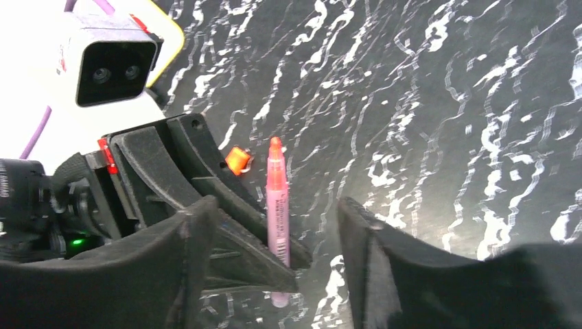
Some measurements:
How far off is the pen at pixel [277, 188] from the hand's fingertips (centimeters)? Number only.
0.8
